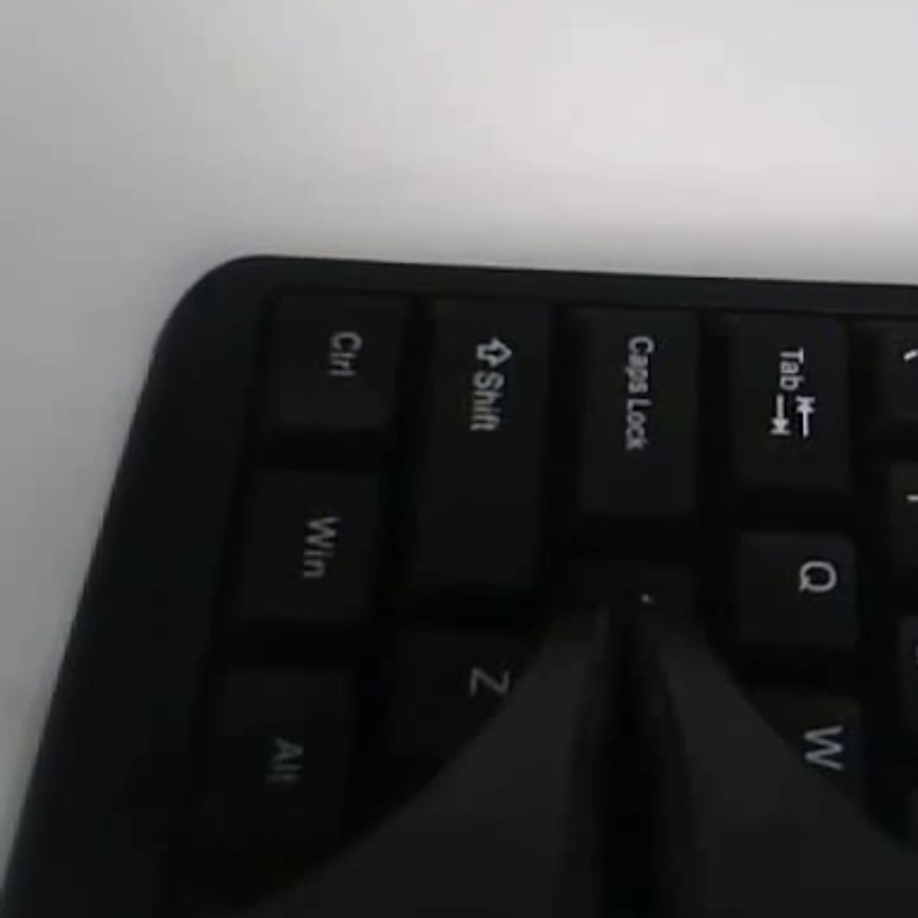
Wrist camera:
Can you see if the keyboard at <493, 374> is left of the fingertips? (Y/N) Y
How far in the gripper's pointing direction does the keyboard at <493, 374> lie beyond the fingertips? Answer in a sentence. Only counting the approach direction, the keyboard at <493, 374> is forward of the fingertip plane by 39 millimetres.
